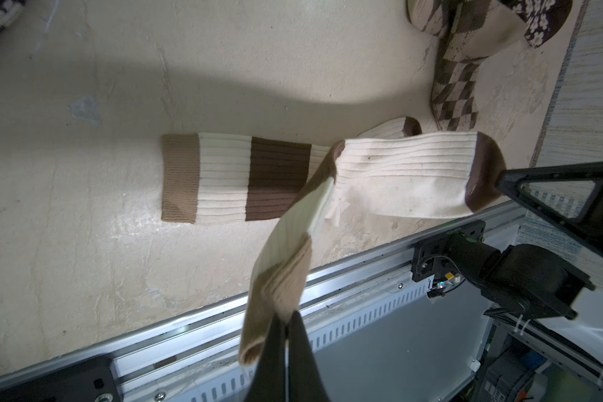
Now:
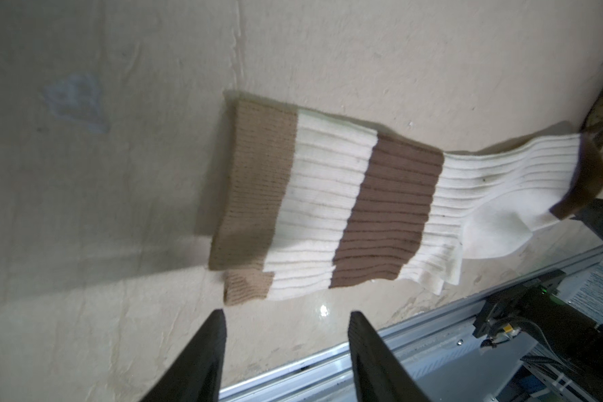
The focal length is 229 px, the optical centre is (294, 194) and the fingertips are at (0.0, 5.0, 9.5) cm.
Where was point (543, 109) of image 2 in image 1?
[388, 91]
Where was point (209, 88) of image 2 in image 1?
[153, 97]
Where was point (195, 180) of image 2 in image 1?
[151, 150]
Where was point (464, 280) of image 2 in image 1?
[380, 225]
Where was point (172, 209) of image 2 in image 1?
[140, 168]
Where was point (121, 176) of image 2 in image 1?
[109, 148]
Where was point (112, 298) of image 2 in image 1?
[108, 227]
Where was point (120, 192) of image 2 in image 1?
[109, 157]
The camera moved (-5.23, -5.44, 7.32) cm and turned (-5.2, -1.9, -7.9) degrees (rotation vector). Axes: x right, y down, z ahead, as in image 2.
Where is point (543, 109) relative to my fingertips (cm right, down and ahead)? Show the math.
Same point in image 1: (388, 91)
Lens distortion: small
Without the rotation = (388, 91) rotated by (5.2, 1.9, 7.9) degrees = (417, 79)
Shift in x = 417 - 543 = -126 px
Pixels from centre = 417 - 294 = 123 px
Depth = (focal length * move right - pixels from centre * move ahead) / shift = (229 * (-5.23) - 123 * 7.32) / (-126) = (-1197.67 - 900.36) / (-126) = -2098.03 / (-126) = 16.7 cm
Right of the camera ~ 18.3 cm
Down from the camera ~ -5.8 cm
From the fingertips = (right, down, depth) - fingertips = (18.3, -5.8, 16.7) - (0.0, 5.0, 9.5) = (18.3, -10.8, 7.2) cm
Is that point where the fingertips would close? no
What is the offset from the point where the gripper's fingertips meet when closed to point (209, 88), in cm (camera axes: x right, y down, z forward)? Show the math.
Same point in image 1: (153, 97)
Lens distortion: small
Without the rotation = (153, 97) rotated by (5.2, 1.9, 7.9) degrees = (173, 55)
Shift in x = 173 - 209 = -36 px
Pixels from centre = 173 - 294 = -121 px
Depth = (focal length * move right - pixels from centre * move ahead) / shift = (229 * (-5.23) - (-121) * 7.32) / (-36) = (-1197.67 - (-885.72)) / (-36) = -311.95 / (-36) = 8.7 cm
Right of the camera ~ -3.2 cm
Down from the camera ~ -3.8 cm
From the fingertips = (right, down, depth) - fingertips = (-3.2, -3.8, 8.7) - (0.0, 5.0, 9.5) = (-3.2, -8.8, -0.8) cm
Is that point where the fingertips would close? no
